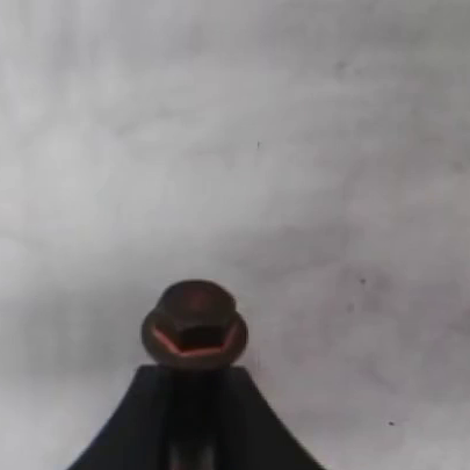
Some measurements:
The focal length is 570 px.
Q: Is the rusty bolt located at (195, 331) small enough across to fit a 3 cm opening? Yes or no?
A: yes
Q: Quick one: depth of the rusty bolt located at (195, 331)? Answer in a sentence.
A: The depth at the rusty bolt located at (195, 331) is 10.1 cm.
